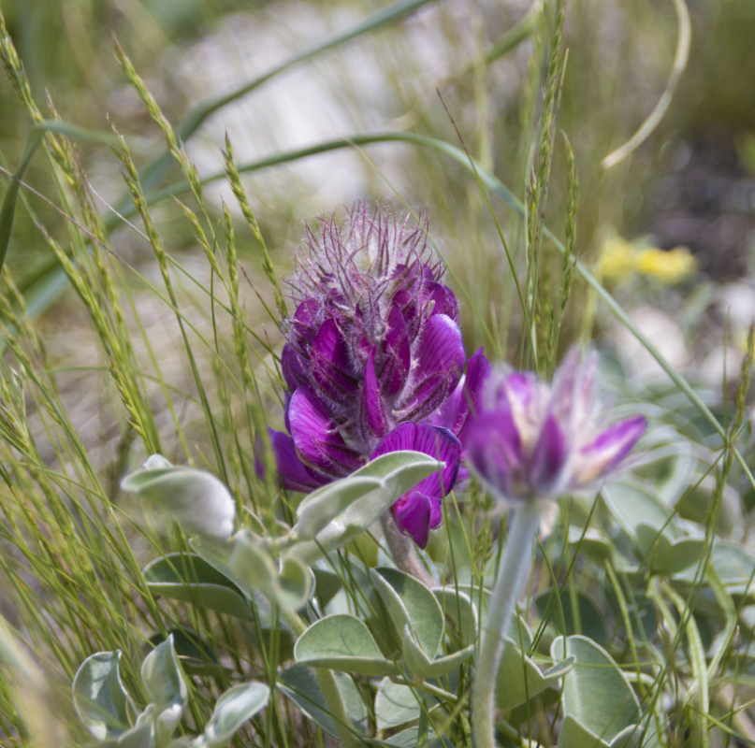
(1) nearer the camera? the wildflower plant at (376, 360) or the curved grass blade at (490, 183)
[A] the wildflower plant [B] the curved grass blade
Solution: [A] the wildflower plant
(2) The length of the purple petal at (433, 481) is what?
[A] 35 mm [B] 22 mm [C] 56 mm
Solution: [B] 22 mm
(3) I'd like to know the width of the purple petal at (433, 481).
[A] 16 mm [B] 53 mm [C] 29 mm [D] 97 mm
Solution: [A] 16 mm
